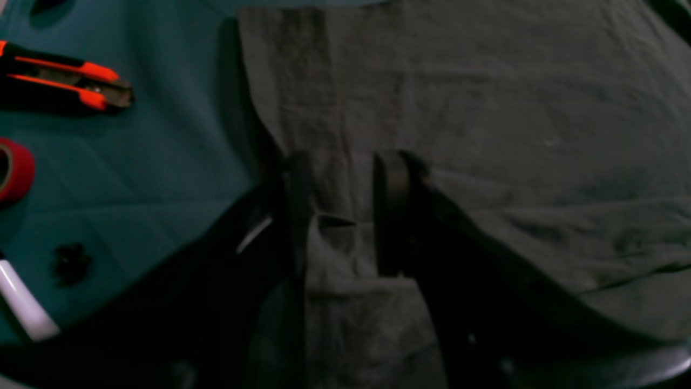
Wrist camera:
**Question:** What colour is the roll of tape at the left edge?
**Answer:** Red

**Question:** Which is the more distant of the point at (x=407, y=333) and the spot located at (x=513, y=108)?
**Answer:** The spot located at (x=513, y=108)

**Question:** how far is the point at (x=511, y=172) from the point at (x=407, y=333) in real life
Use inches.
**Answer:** 5.4 inches

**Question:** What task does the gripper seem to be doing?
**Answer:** Handling or folding cloth

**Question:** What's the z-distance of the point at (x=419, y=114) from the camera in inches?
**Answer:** 8.8 inches

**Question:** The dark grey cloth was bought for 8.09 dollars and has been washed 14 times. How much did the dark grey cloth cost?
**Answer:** 8.09 dollars

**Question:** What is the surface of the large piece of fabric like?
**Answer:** It is wrinkled, with creases and folds running across it.

